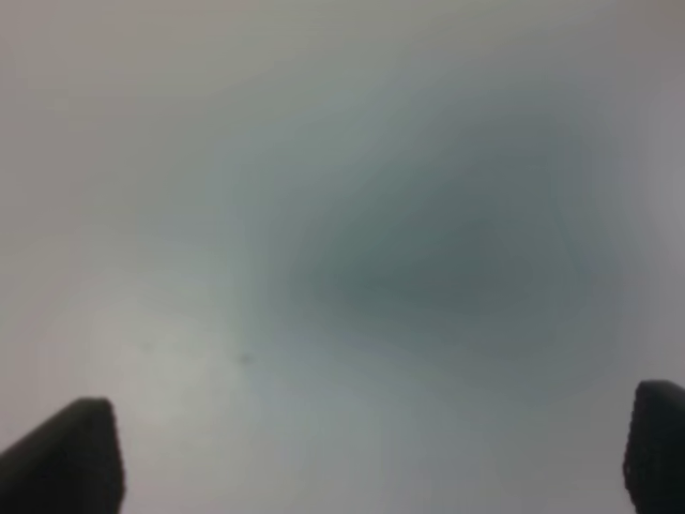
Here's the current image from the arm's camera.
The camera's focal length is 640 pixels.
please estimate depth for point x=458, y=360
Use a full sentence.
The image puts point x=458, y=360 at a depth of 29.4 cm.
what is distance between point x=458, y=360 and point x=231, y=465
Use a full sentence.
The straight-line distance between point x=458, y=360 and point x=231, y=465 is 11.2 cm.
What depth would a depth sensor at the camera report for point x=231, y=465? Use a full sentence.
Point x=231, y=465 has a depth from the camera of 28.8 cm.
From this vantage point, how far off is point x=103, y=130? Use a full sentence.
Relative to the camera, point x=103, y=130 sits at a depth of 28.8 cm.
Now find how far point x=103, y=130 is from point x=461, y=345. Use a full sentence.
The straight-line distance between point x=461, y=345 and point x=103, y=130 is 18.7 cm.
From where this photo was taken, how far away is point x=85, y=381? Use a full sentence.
In camera coordinates, point x=85, y=381 has a depth of 28.8 cm.
